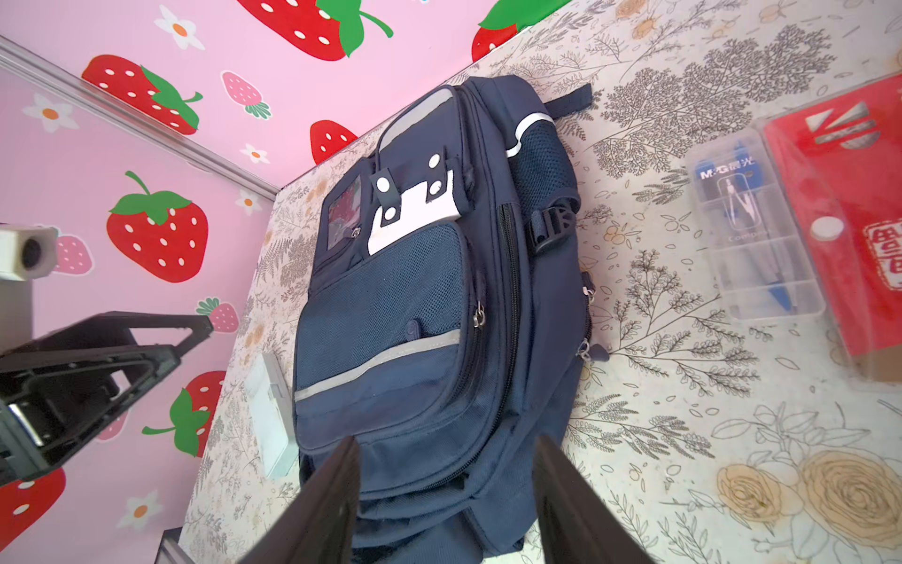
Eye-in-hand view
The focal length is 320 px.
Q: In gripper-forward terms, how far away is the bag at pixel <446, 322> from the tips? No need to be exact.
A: 0.13 m
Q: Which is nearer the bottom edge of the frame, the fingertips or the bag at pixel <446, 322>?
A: The fingertips
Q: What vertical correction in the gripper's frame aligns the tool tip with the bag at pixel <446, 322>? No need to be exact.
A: 0.04 m down
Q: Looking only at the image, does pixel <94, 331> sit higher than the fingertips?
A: Yes
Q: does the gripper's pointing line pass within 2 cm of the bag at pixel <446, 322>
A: No
